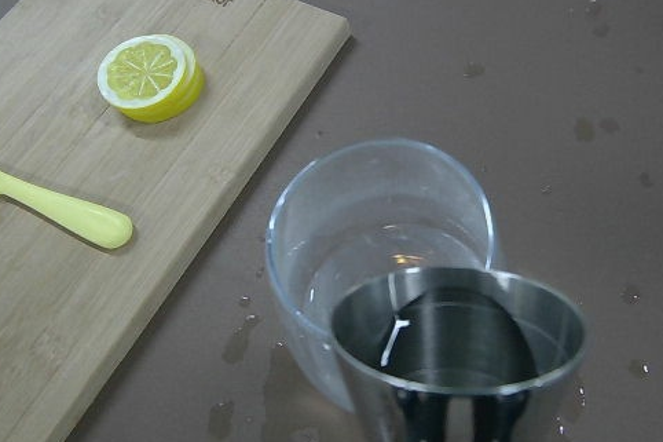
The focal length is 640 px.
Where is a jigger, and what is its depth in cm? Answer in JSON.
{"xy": [460, 358], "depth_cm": 16.8}
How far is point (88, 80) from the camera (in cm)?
43.7
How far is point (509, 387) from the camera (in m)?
0.13
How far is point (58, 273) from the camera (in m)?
0.37
